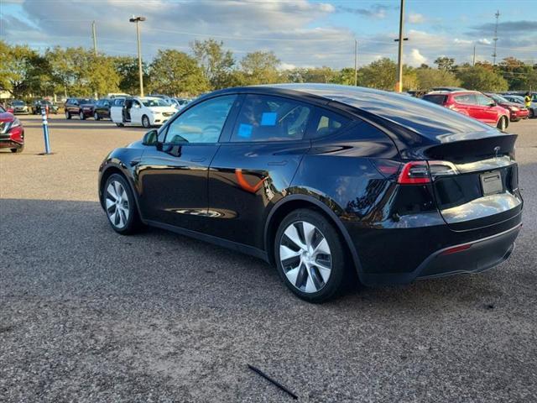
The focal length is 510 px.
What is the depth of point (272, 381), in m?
2.787
